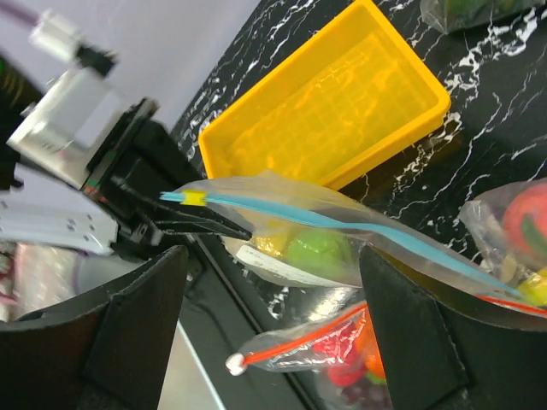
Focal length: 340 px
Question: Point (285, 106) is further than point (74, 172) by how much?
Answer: about 41.7 cm

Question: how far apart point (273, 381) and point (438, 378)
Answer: about 46.9 cm

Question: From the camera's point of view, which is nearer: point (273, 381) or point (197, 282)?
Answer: point (273, 381)

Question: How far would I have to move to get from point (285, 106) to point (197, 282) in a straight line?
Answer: about 36.7 cm

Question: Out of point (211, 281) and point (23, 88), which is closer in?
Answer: point (23, 88)

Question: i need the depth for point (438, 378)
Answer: about 7.9 cm

